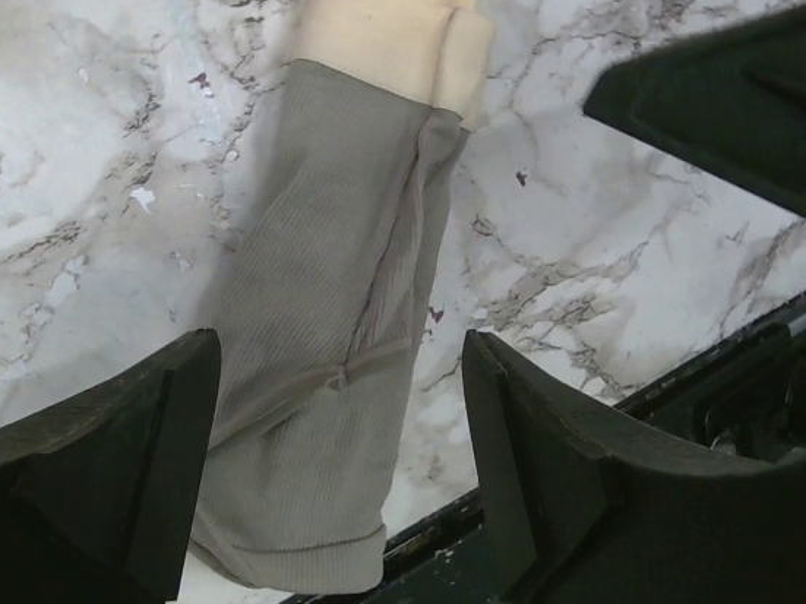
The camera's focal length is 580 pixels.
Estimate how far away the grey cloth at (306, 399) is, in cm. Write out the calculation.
Actual size ≈ 19.1 cm
Edges: (270, 586), (367, 85)
Apparent size = √((367 − 270)² + (586 − 85)²) = 510 px
Distance = focal length × actual size / apparent size = 580 × 19.1 / 510 = 21.7 cm
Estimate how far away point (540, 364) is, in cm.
29.3
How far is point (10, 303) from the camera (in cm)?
18.6
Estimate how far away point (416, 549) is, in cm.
27.4
